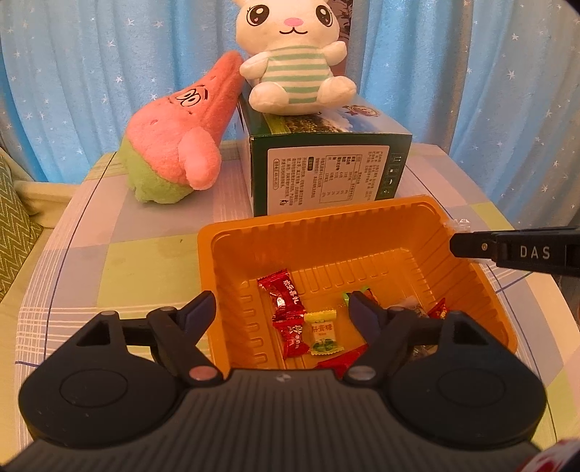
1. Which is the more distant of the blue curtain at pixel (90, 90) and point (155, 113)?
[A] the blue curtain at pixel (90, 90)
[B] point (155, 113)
[A] the blue curtain at pixel (90, 90)
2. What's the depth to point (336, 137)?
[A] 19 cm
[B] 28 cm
[B] 28 cm
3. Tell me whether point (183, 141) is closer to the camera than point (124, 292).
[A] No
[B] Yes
[A] No
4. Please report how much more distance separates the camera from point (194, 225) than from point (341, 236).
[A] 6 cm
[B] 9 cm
[A] 6 cm
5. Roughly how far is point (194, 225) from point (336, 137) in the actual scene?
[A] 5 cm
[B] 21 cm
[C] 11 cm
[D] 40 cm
[B] 21 cm
